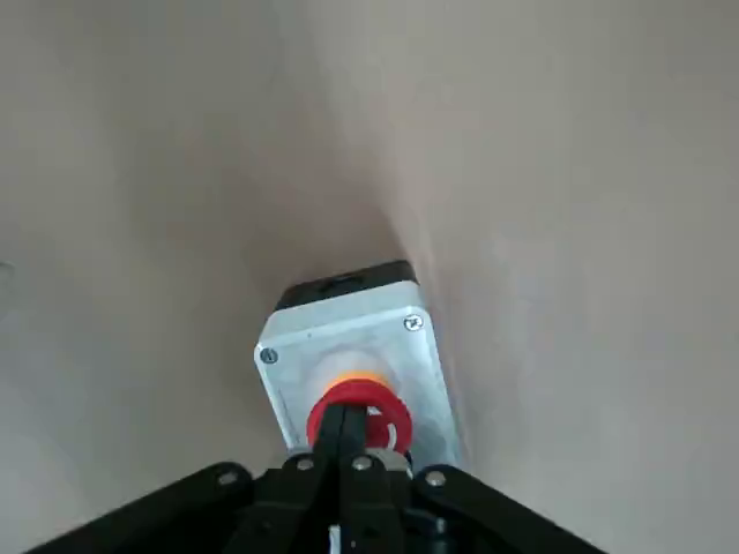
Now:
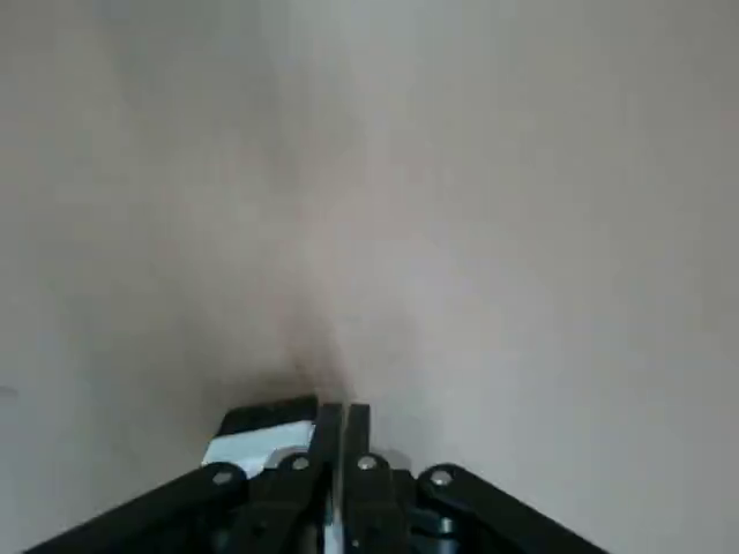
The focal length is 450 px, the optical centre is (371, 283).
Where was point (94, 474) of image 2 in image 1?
[109, 376]
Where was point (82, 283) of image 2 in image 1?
[70, 83]
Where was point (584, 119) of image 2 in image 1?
out of view
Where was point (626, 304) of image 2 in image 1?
out of view
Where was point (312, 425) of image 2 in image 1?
[417, 284]
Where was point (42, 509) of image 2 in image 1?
[49, 422]
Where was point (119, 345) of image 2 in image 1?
[130, 184]
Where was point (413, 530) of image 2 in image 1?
on the gripper
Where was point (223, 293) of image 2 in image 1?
[276, 94]
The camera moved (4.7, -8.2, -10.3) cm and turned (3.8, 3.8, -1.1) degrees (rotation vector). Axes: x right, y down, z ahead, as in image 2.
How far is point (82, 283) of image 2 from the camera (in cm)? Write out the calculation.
Match in image 1: (70, 83)
Lens distortion: small
With the camera's turn undone = (70, 83) rotated by (-3.8, -3.8, 1.1) degrees = (38, 103)
Disparity in y = 103 - 283 = -180 px
Pixels from centre = 103 - 283 = -180 px
Depth = (focal length * move down - pixels from centre * move ahead) / disparity = (450 * (-8.2) - (-180) * (-10.3)) / (-180) = (-3690 - 1854) / (-180) = -5544 / (-180) = 30.8 cm
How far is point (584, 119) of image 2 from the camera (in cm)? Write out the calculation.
Match in image 1: out of view, so can't triangulate
Depth ~ 29.0 cm
